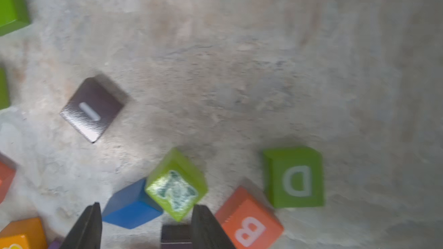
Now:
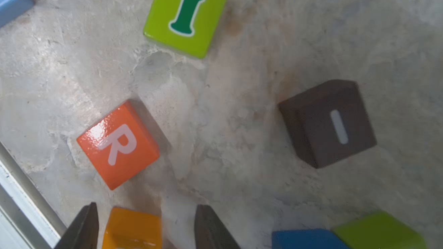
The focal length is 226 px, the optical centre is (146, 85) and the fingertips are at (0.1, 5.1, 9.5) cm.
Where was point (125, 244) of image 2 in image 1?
[5, 244]
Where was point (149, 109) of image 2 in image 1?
[0, 150]
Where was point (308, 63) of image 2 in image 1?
[73, 75]
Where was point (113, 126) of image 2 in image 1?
out of view
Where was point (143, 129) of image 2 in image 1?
out of view
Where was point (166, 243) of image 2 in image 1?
[51, 232]
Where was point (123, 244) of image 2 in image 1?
[4, 244]
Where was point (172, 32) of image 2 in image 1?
out of view
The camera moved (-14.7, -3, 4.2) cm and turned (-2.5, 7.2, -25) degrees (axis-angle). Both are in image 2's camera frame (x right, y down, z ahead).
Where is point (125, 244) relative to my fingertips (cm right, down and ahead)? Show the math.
Match in image 1: (5, 244)
Lens distortion: small
With the camera's turn undone = (5, 244) rotated by (2.5, -7.2, 25) degrees = (-92, 160)
Parallax in x = -92 − 125 = -217 px
Pixels from centre = -92 − 146 = -238 px
Depth = (focal length × move right − pixels from centre × move ahead) / parallax = (226 × (-14.7) − (-238) × 4.2) / (-217) = (-3322.2 − (-999.6)) / (-217) = -2322.6 / (-217) = 10.7 cm
Right of the camera ≈ -1.0 cm
Down from the camera ≈ 7.0 cm
From the fingertips = (right, down, depth) − fingertips = (-1.0, 7.0, 10.7) − (0.1, 5.1, 9.5) = (-1.1, 1.9, 1.2) cm
Is that point where the fingertips would close? no
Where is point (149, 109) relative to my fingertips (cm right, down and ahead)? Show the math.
Match in image 1: (0, 150)
Lens distortion: small
With the camera's turn undone = (0, 150) rotated by (2.5, -7.2, 25) degrees = (-56, 65)
Parallax in x = -56 − 149 = -205 px
Pixels from centre = -56 − 146 = -202 px
Depth = (focal length × move right − pixels from centre × move ahead) / parallax = (226 × (-14.7) − (-202) × 4.2) / (-205) = (-3322.2 − (-848.4)) / (-205) = -2473.8 / (-205) = 12.1 cm
Right of the camera = (x − centre x) × depth / focal length = (149 − 146) × 12.1 / 226 = 0.2 cm
Down from the camera = (y − centre y) × depth / focal length = (109 − 85) × 12.1 / 226 = 1.3 cm
From the fingertips = (right, down, depth) − fingertips = (0.2, 1.3, 12.1) − (0.1, 5.1, 9.5) = (0.1, -3.8, 2.6) cm
Is that point where the fingertips would close? no
